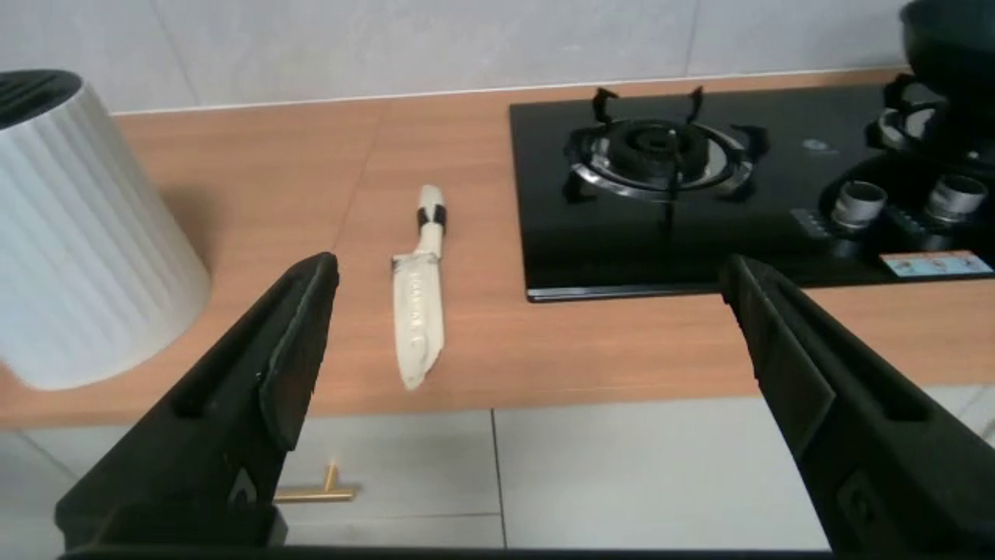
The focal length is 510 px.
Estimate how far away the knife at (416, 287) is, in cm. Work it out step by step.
Physical span ≈ 4.3 cm
Endpoints: (391, 287), (440, 288)
Apparent span = √((440 - 391)² + (288 - 287)²) = 49 px
Depth = focal length · physical span / apparent span = 510 · 4.3 / 49 = 44.8 cm
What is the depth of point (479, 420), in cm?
40.1
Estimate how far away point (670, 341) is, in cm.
40.1
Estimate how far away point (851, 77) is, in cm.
76.7
